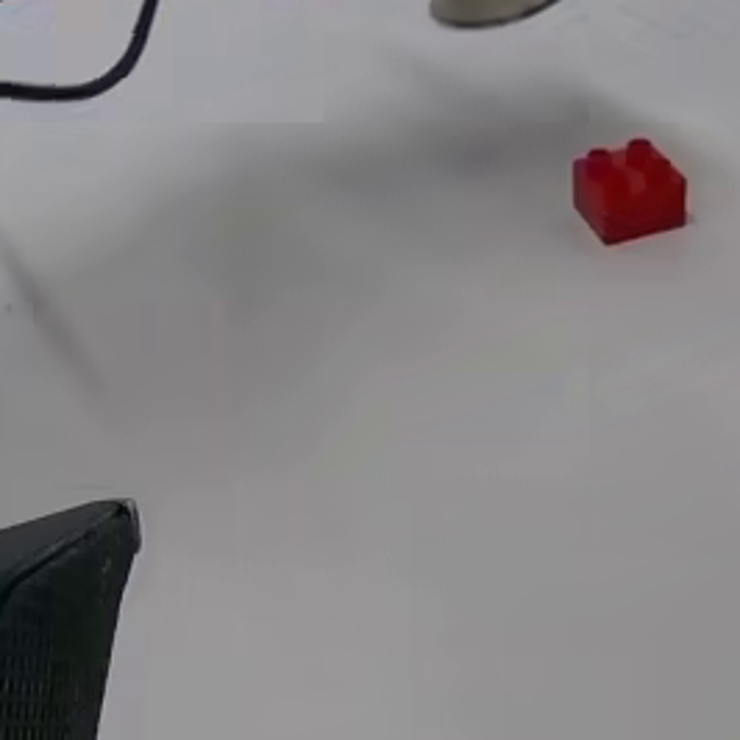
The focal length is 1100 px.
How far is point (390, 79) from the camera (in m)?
0.50
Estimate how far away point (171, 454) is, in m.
0.33
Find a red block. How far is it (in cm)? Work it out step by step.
Location: (630, 187)
Opposite edges: (573, 205), (684, 176)
Apparent span = √((684 - 573)² + (205 - 176)²) = 115 px
True span ≈ 3.9 cm
Depth = focal length × true span / apparent span = 1100 × 3.9 / 115 = 37.3 cm
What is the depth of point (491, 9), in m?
0.41
